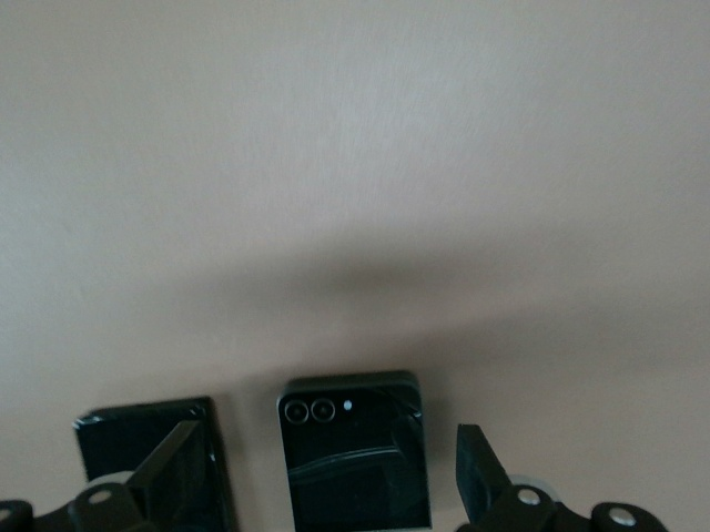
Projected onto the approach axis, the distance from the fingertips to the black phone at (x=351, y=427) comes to 1.9 in.
